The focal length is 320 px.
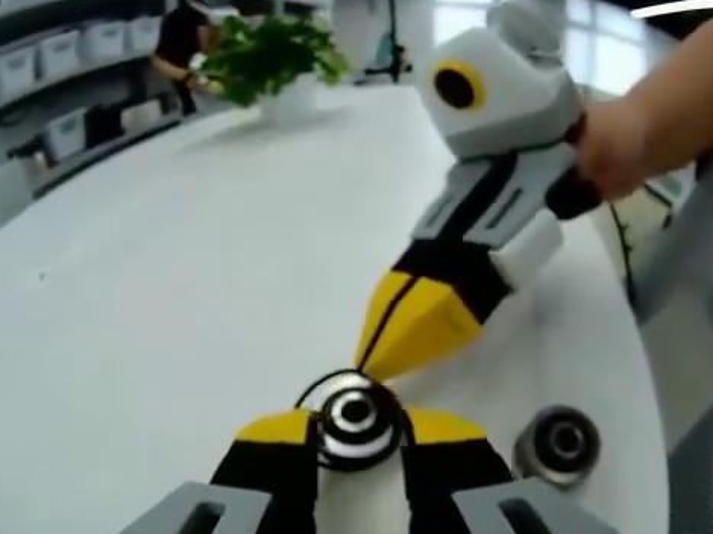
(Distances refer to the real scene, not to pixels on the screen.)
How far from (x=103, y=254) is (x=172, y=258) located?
0.371ft

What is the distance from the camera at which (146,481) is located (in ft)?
0.353

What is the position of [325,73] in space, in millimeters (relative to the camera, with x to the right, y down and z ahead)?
(-72, -451, 653)

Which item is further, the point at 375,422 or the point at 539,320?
the point at 539,320

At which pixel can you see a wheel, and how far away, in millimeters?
(354, 419), 117 millimeters

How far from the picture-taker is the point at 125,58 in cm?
128.8

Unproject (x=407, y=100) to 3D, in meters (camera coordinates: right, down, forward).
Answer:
(0.181, -0.586, 1.023)

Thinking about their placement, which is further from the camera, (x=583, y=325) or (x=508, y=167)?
(x=583, y=325)

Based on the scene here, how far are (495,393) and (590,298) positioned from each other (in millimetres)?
125

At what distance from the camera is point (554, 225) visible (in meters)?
0.107

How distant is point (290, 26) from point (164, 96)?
2408 millimetres

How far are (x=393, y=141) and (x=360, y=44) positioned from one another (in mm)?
4655

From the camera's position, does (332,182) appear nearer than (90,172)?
Yes

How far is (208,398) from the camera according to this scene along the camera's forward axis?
153 mm

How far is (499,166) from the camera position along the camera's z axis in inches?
5.86

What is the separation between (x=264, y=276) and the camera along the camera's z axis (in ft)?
0.785

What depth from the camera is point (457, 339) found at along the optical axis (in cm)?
11.9

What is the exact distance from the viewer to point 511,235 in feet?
0.360
